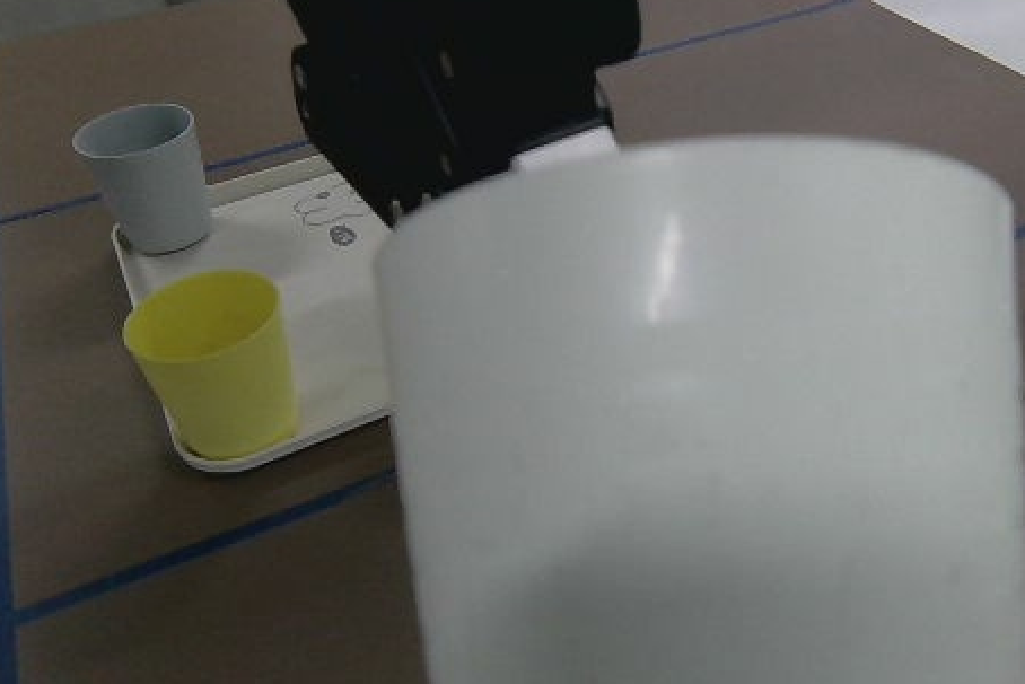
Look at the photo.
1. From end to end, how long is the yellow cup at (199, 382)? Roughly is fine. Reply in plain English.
That's around 10 cm.
